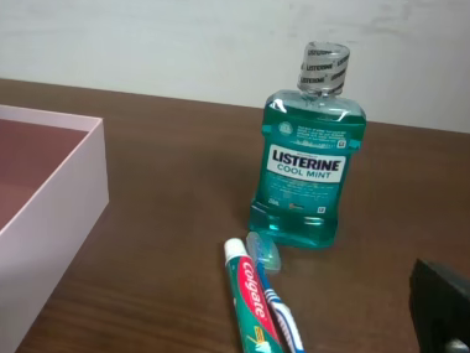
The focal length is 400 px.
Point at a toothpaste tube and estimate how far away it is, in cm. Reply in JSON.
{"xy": [257, 328], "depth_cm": 26.3}
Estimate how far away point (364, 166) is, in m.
0.486
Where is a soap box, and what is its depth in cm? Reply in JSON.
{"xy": [57, 206], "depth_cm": 29.0}
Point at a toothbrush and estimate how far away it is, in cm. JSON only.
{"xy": [280, 309], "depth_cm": 28.0}
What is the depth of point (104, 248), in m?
0.351
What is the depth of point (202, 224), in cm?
38.2
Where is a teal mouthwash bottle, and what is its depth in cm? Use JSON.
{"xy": [316, 120], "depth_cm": 29.7}
